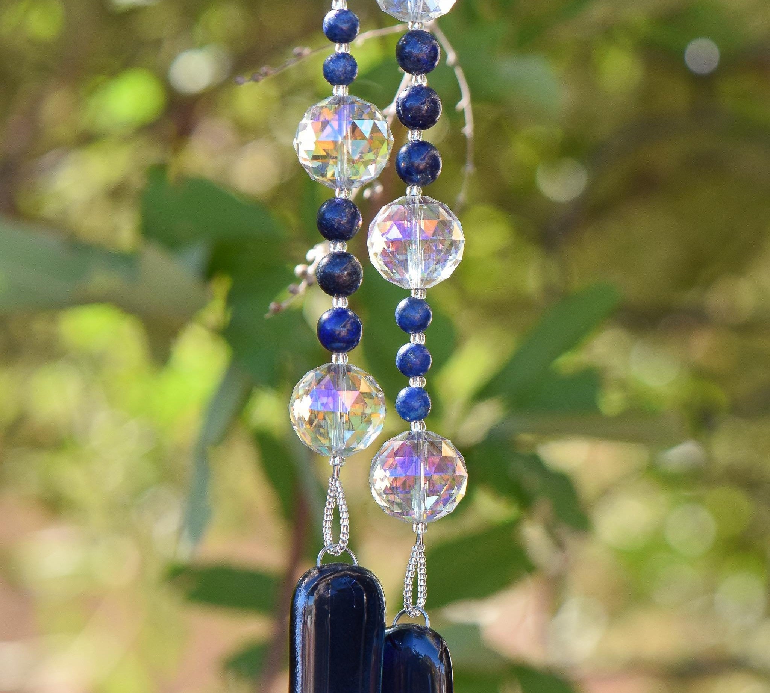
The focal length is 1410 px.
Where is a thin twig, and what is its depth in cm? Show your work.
Position in the image: (467, 113)
Edge pixels: (437, 24), (463, 205)
Span in the image = √((463 − 437)² + (205 − 24)²) = 183 px
Physical span ≈ 4.0 cm
Depth = focal length × physical span / span in the image = 1410 × 4.0 / 183 = 30.8 cm
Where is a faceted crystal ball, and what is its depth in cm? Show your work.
Position in the image: (343, 141)
Edge pixels: (294, 145), (392, 138)
Span in the image = √((392 − 294)² + (145 − 138)²) = 98 px
Physical span ≈ 2.1 cm
Depth = focal length × physical span / span in the image = 1410 × 2.1 / 98 = 30.2 cm
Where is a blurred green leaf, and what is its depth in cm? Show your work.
Position in the image: (208, 439)
Edge pixels: (183, 546), (237, 363)
Span in the image = √((237 − 183)² + (546 − 363)²) = 191 px
Physical span ≈ 4.9 cm
Depth = focal length × physical span / span in the image = 1410 × 4.9 / 191 = 36.2 cm
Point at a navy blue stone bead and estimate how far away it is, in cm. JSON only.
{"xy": [418, 163], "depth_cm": 29.9}
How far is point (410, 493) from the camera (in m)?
0.299
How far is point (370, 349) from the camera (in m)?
0.384
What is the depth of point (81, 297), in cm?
36.1
